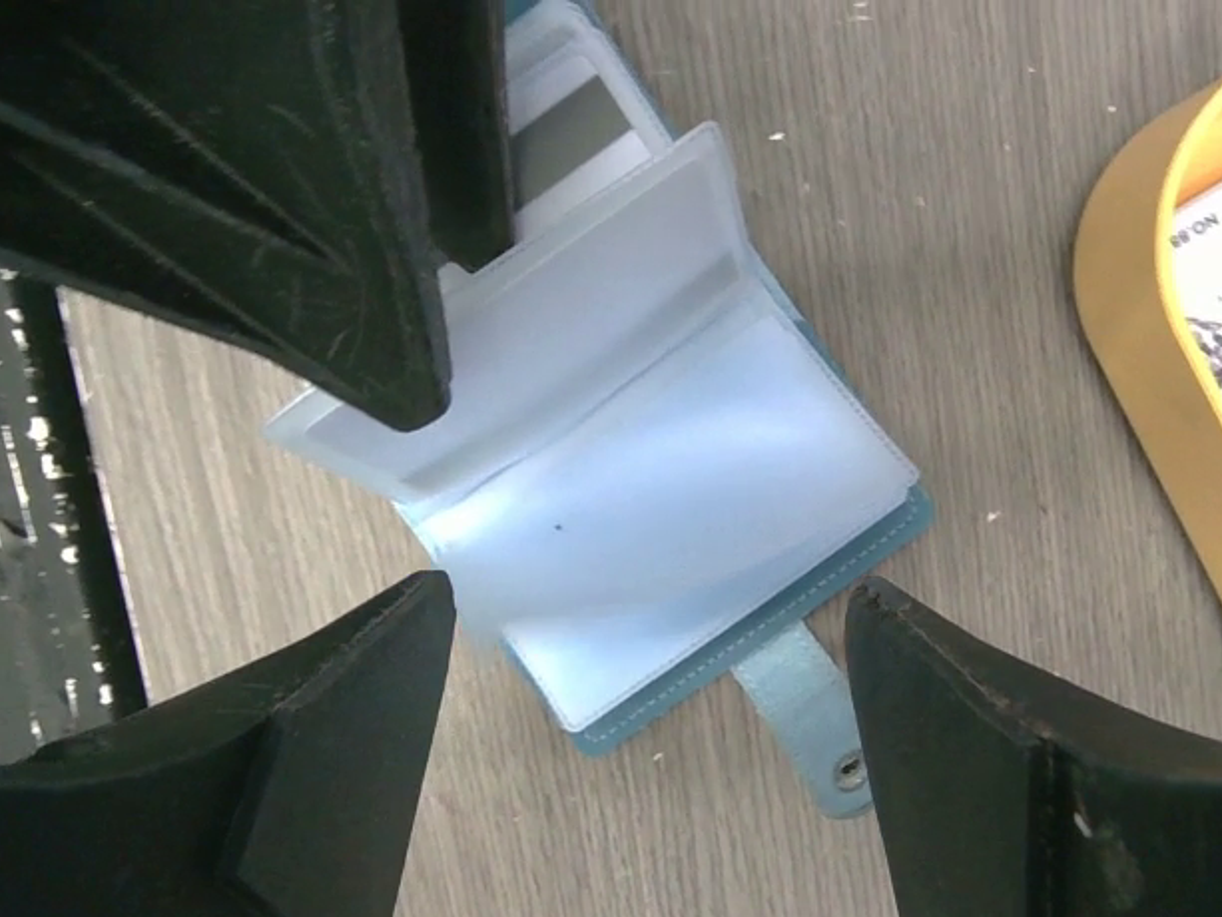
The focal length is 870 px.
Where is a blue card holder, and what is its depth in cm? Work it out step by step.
Position in the image: (654, 487)
Edges: (467, 633), (792, 310)
Span in the image = √((792 - 467)² + (633 - 310)²) = 458 px
Real span ≈ 11.0 cm
Distance = focal length × real span / span in the image = 870 × 11.0 / 458 = 20.9 cm
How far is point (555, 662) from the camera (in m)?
0.199
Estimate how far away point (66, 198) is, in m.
0.111
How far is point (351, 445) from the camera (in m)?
0.176
